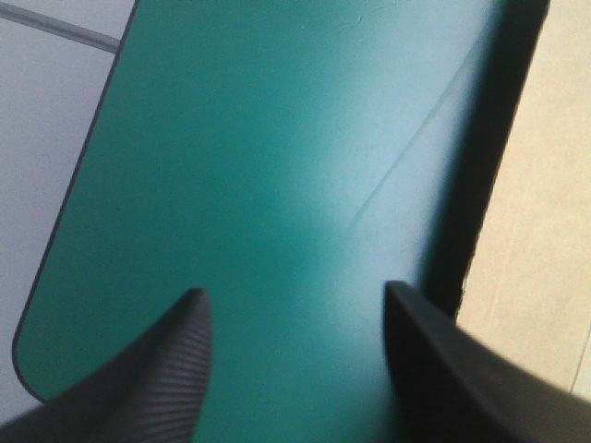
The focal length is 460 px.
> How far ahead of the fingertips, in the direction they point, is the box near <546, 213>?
0.128 metres
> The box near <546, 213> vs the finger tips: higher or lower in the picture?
higher
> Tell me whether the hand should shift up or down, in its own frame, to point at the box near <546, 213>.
down
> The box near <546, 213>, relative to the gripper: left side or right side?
right
